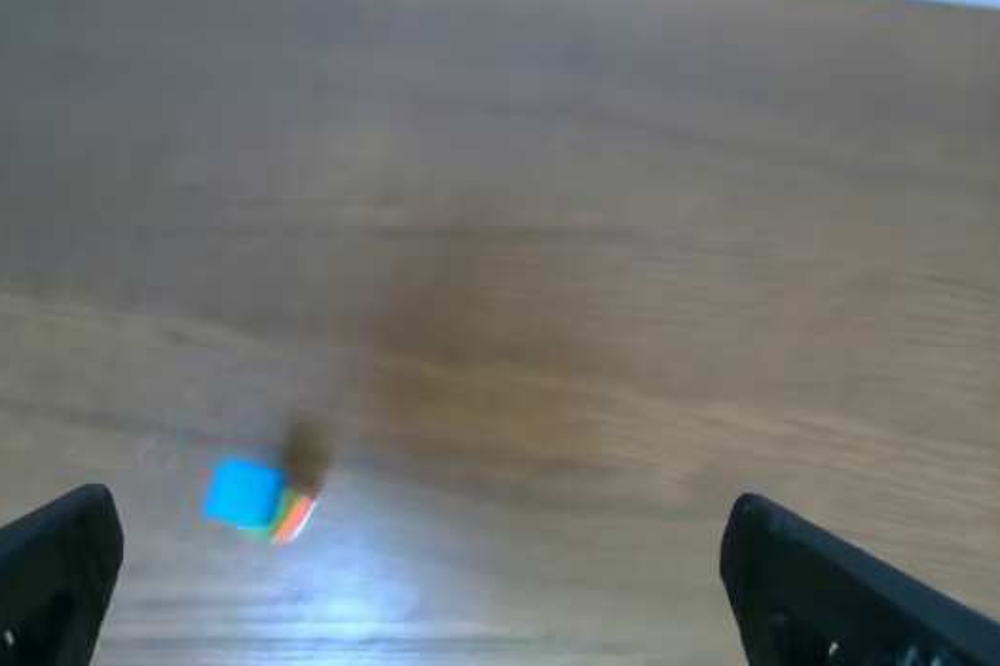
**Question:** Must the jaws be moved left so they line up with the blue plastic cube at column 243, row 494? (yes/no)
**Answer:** yes

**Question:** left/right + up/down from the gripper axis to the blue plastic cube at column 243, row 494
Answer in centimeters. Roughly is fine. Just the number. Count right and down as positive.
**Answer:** (-9, 14)

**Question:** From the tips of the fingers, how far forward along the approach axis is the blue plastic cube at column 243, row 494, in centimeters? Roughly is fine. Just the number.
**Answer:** 15

